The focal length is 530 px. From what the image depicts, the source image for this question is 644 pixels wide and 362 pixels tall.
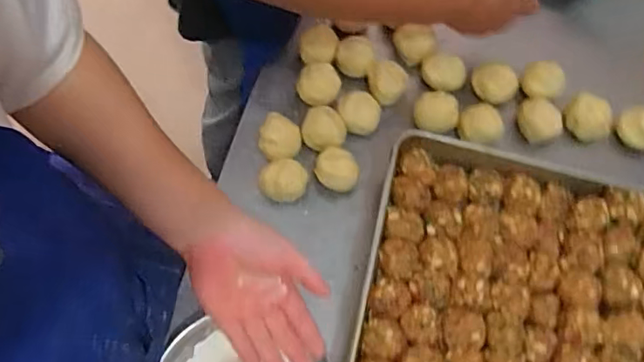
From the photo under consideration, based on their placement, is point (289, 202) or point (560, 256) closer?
point (560, 256)

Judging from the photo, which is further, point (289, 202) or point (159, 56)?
point (159, 56)

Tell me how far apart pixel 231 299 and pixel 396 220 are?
0.221 metres

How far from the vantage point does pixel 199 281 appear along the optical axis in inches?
17.57

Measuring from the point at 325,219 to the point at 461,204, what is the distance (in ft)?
0.539

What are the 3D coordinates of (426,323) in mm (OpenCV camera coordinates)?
(110, 150, 559)

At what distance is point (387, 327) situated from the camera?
553 mm

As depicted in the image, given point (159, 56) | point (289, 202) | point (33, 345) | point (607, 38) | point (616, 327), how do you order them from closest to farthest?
point (33, 345) → point (616, 327) → point (289, 202) → point (607, 38) → point (159, 56)

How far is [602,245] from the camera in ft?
1.956

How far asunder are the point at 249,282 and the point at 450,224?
0.258 metres

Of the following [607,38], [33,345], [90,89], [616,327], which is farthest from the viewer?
[607,38]

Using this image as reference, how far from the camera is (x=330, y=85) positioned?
26.66 inches

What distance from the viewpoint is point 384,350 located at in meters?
0.548

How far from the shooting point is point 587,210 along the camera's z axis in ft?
1.973

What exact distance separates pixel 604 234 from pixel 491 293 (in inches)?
5.72

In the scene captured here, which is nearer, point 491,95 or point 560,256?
point 560,256

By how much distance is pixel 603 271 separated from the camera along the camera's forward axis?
590 millimetres

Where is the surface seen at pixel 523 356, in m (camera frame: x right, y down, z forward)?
(0.215, 0.187, 0.567)

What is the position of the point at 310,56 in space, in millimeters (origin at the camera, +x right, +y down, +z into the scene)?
(-15, -170, 722)

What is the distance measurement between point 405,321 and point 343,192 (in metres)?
0.179

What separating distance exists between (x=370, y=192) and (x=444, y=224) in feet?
0.338

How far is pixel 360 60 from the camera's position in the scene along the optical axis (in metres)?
0.707

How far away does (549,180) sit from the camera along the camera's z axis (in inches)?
25.00
